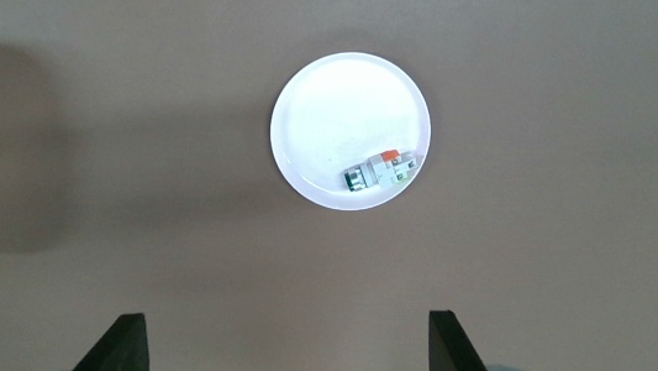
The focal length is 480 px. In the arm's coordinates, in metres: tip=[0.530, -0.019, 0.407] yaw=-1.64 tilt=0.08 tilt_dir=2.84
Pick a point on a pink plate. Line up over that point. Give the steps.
Pink plate: at (330, 114)
Going straight down, the gripper lands at: (314, 129)
Error right in the picture ≈ 0.019 m
Error up in the picture ≈ 0.017 m
Picture right, in the arm's axes = (cos(yaw), sin(yaw)) = (cos(-1.64), sin(-1.64)) = (-0.069, -0.998)
Picture up, in the arm's axes = (-sin(yaw), cos(yaw)) = (0.998, -0.069)
Move = error right * picture right + error up * picture up = 0.019 * (-0.069, -0.998) + 0.017 * (0.998, -0.069) = (0.016, -0.020) m
Goal = tip + move = (0.530, -0.019) + (0.016, -0.020) = (0.546, -0.039) m
Length of the move = sqrt(0.016^2 + (-0.020)^2) = 0.026 m
Lined up already (within 0.02 m)? 0.026 >= 0.02, so no
